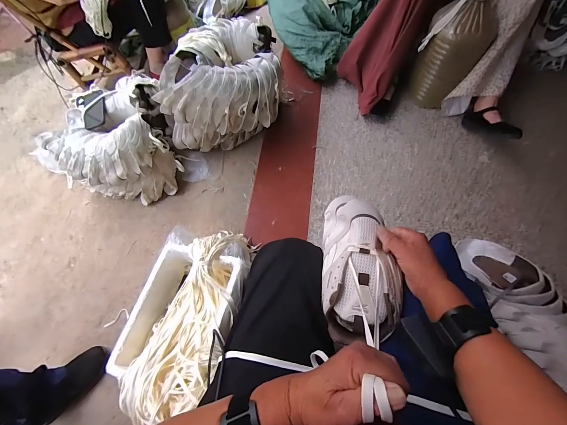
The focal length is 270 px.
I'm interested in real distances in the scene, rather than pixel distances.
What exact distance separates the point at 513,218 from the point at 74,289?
1517 millimetres

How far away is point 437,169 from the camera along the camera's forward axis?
1.011 meters

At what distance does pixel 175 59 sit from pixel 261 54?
29.6 cm

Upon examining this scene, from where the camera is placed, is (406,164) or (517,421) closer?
(517,421)

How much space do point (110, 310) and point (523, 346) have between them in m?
1.170

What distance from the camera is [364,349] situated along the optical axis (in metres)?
0.252

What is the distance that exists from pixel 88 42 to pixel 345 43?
1090mm

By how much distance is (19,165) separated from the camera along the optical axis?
48.91 inches

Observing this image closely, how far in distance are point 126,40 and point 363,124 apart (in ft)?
4.292

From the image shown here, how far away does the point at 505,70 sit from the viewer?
3.153 ft

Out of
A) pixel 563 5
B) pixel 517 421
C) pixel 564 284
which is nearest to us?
pixel 517 421

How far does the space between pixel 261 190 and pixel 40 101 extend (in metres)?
1.408

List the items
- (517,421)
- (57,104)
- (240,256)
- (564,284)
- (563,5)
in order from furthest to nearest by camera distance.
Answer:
1. (57,104)
2. (563,5)
3. (564,284)
4. (240,256)
5. (517,421)

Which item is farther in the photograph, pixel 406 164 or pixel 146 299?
pixel 406 164

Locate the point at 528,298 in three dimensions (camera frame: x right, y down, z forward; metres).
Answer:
(0.609, 0.213, 0.681)

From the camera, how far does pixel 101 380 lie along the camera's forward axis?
812 mm

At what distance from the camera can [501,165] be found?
3.331 ft

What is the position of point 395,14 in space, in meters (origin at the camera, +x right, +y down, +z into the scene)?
(0.391, -0.691, 0.955)

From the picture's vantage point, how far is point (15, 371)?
71.5 cm

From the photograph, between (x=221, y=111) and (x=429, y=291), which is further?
(x=221, y=111)

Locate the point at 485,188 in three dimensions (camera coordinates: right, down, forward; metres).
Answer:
(0.713, -0.084, 0.966)

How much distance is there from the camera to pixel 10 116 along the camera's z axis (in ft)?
4.535

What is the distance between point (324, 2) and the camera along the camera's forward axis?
125.5 centimetres
